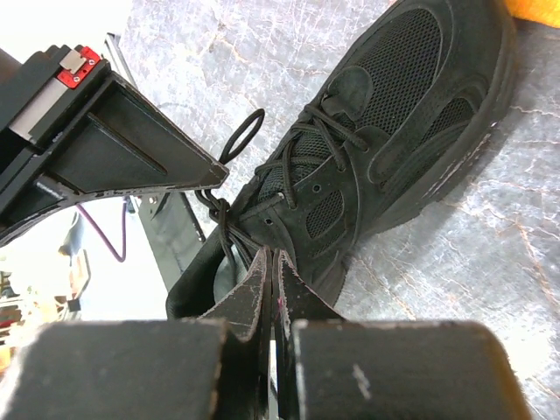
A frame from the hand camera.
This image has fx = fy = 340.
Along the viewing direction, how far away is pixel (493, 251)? 20 centimeters
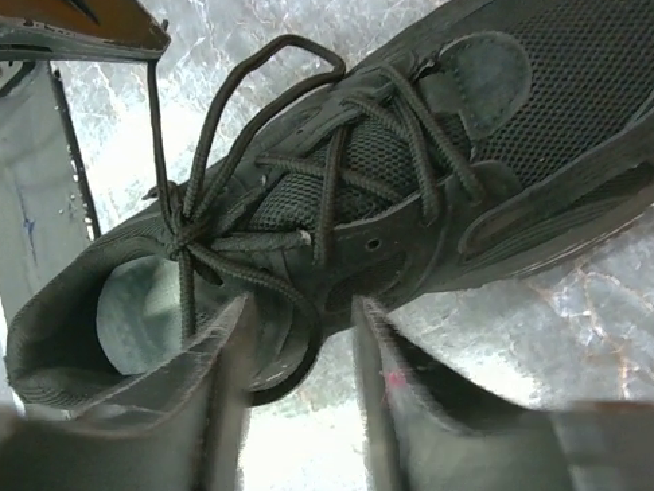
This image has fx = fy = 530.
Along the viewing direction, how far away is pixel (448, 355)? 23 centimeters
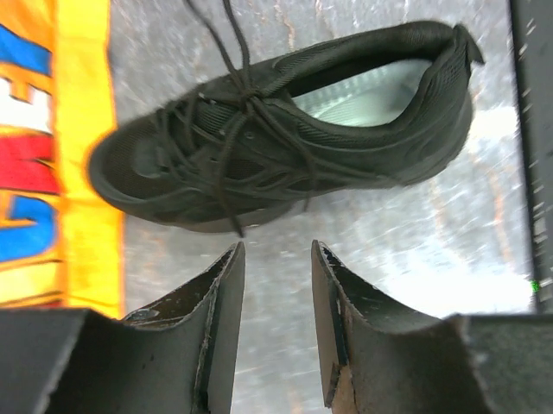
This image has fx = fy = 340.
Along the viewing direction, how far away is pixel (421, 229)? 26 centimeters
